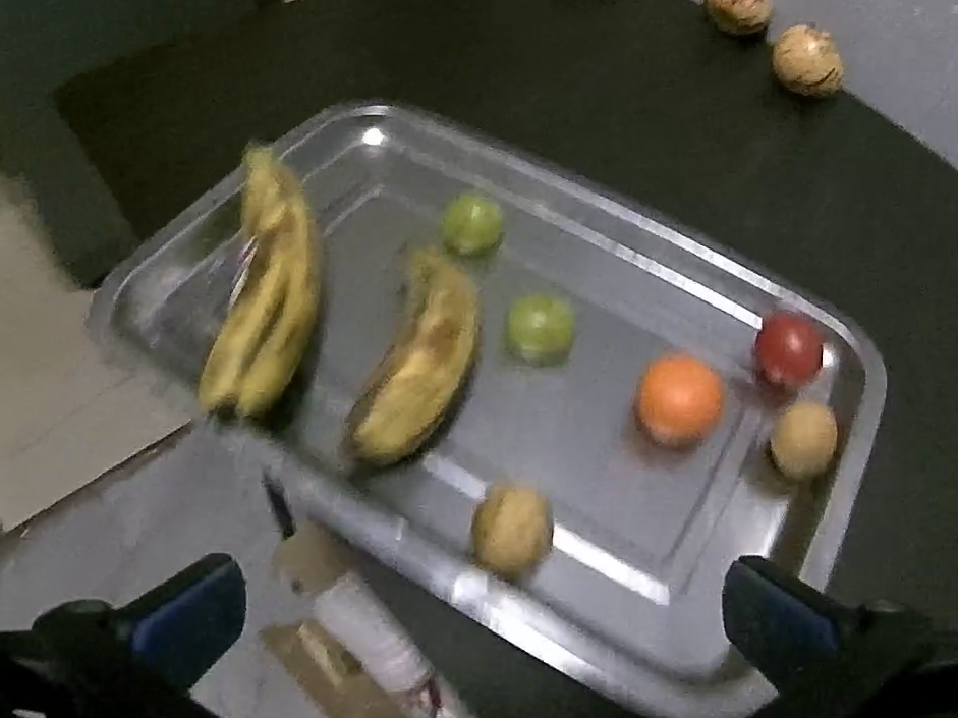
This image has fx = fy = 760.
What's the minimum gripper opening that fits around the green grape at (541, 323), in cm? 2.7 centimeters
Estimate, in the real 3D scene, the distance from the small brown fruit at (807, 65) to the green grape at (541, 323). (Unit: cm) 30.5 centimeters
